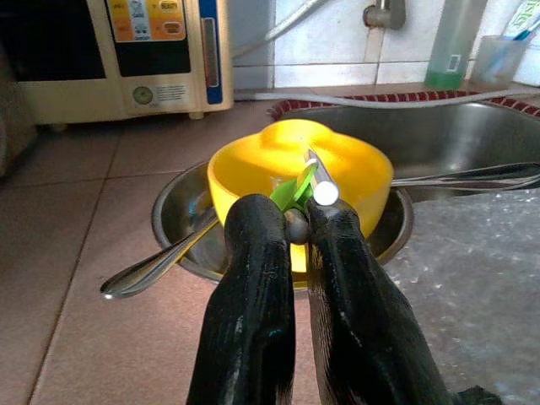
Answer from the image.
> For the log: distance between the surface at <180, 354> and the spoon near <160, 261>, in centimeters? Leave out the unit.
4.8
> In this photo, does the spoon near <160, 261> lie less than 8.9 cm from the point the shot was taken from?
Nope.
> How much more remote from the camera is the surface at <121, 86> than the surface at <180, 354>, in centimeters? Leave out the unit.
19.0
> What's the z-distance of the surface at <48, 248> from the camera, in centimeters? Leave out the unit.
23.2
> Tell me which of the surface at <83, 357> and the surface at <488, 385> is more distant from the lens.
surface at <83, 357>
